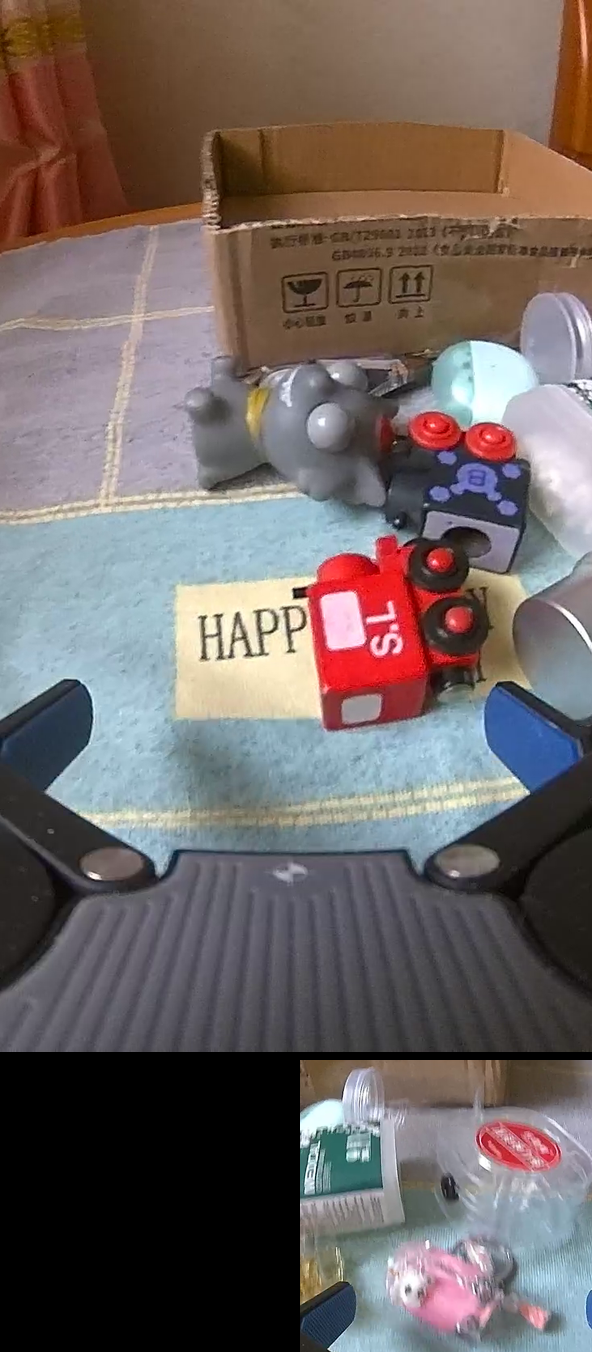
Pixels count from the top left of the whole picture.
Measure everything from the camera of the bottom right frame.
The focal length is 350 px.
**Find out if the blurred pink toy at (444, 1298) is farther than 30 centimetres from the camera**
no

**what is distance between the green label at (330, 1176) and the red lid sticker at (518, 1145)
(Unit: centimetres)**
9.7 centimetres

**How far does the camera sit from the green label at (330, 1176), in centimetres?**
17.8 centimetres

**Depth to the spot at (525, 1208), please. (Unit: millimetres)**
168 millimetres

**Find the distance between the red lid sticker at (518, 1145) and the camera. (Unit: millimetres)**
179 millimetres

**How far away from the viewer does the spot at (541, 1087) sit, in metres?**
0.291 metres

